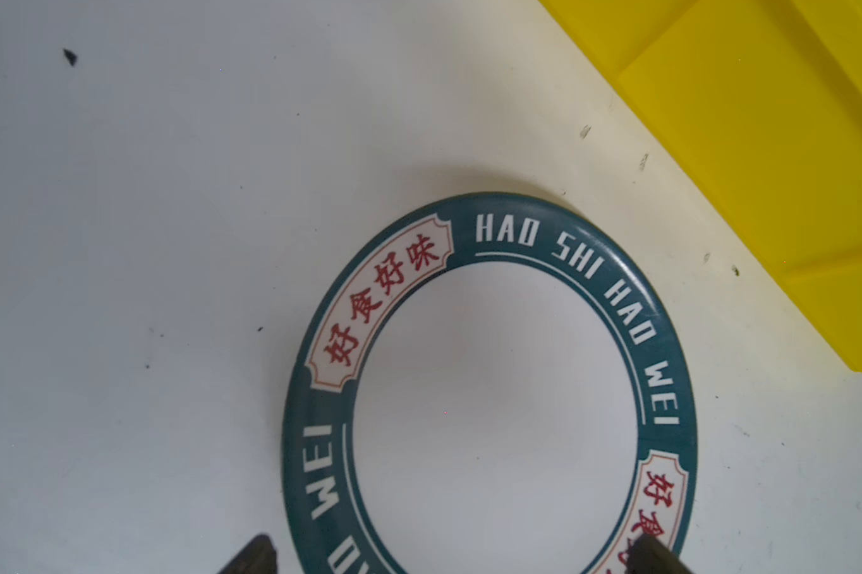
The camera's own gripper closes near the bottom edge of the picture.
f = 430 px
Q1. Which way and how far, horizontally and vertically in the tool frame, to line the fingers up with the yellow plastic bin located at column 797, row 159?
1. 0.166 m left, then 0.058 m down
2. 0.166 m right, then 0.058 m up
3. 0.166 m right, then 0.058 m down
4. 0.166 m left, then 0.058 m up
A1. 2

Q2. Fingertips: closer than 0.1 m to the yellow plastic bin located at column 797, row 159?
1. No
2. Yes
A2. 1

